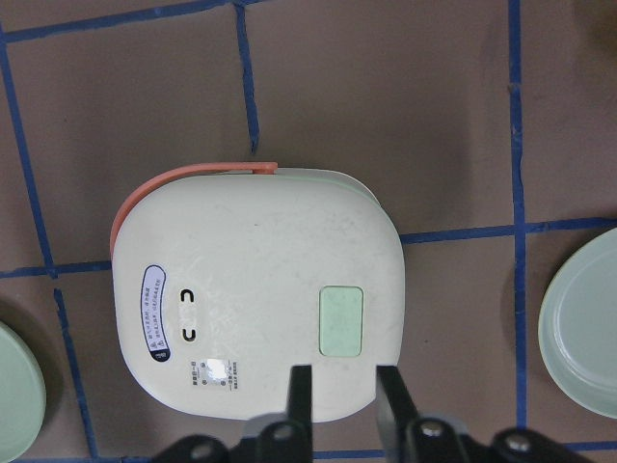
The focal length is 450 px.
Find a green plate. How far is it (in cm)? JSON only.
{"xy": [576, 330], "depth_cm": 42.9}
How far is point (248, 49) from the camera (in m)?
0.416
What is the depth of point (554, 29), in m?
0.387
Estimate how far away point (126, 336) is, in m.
0.284
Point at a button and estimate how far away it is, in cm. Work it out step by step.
Pixel: (341, 303)
Opposite edges: (319, 320), (361, 322)
Size in pixels = √((361 − 319)² + (322 − 320)²) = 42 px
Actual size ≈ 2.5 cm
Depth = focal length × actual size ÷ size in pixels = 450 × 2.5 ÷ 42 = 26.8 cm
